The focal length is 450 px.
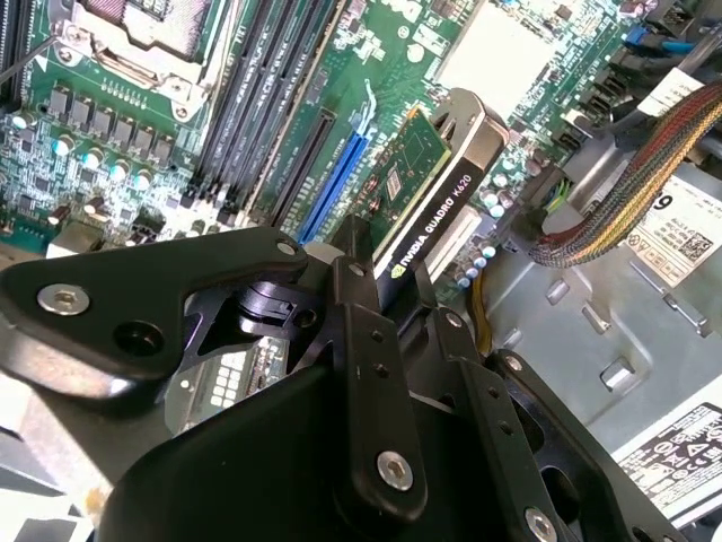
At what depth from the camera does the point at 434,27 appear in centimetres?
21.7

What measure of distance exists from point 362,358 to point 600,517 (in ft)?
0.175

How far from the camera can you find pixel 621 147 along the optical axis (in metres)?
0.228

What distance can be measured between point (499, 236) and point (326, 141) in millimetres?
121

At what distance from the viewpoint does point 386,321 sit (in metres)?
0.099

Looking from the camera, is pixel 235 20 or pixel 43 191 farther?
pixel 43 191

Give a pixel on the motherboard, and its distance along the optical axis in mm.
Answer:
[137,125], 232 mm

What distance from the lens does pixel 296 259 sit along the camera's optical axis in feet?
0.366

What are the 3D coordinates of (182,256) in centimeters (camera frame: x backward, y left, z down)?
(-8.7, 3.5, -0.3)

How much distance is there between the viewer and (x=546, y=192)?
244 mm

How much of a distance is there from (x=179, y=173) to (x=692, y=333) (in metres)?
0.254

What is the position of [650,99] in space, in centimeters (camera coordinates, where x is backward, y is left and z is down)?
(-19.7, -12.9, -7.6)

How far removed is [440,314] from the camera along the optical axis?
0.126 m

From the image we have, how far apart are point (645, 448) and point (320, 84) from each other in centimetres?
22.1

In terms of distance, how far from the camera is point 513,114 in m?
0.243

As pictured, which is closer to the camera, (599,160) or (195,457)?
(195,457)

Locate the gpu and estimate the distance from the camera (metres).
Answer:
[423,192], 0.123 metres

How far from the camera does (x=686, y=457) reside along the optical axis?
0.183 metres
